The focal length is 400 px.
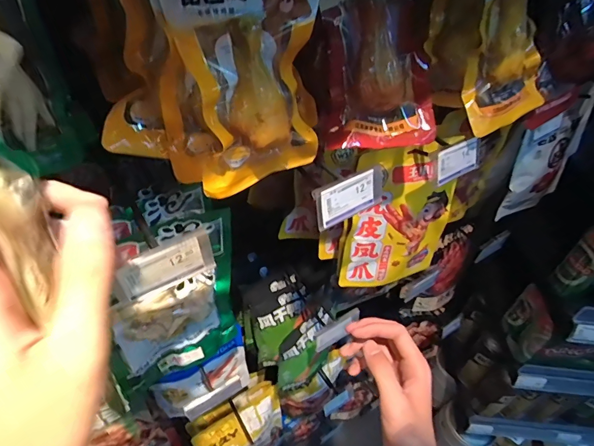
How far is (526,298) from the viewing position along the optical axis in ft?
2.866

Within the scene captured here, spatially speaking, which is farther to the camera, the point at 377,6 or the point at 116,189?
the point at 116,189

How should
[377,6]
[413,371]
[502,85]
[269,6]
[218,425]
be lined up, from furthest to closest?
[218,425]
[502,85]
[413,371]
[377,6]
[269,6]

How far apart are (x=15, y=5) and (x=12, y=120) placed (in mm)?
91

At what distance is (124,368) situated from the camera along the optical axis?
1.576 feet

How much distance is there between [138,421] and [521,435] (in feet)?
3.516

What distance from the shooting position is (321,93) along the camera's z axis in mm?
403

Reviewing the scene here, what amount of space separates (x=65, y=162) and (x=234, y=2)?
24.5 centimetres

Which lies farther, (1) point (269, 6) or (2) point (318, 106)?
(2) point (318, 106)

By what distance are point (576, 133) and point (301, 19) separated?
65.2 cm

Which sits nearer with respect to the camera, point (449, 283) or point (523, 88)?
point (523, 88)

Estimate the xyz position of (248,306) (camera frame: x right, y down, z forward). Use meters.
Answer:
(-0.088, 0.150, 0.718)

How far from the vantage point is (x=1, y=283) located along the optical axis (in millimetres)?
165

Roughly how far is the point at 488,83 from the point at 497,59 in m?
0.035

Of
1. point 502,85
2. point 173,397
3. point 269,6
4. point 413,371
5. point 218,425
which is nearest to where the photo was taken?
point 269,6

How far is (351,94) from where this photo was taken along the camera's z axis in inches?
15.30

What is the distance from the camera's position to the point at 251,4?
0.272 metres

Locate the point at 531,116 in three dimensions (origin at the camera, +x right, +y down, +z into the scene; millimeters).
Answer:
(293, -133, 483)

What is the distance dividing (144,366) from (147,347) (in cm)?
2.5

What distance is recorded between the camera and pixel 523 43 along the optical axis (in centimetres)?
40.3

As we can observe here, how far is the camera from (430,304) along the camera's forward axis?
955 mm

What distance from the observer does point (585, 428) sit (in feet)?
3.590

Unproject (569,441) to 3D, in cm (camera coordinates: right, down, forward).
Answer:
(79.0, 63.2, 113.5)
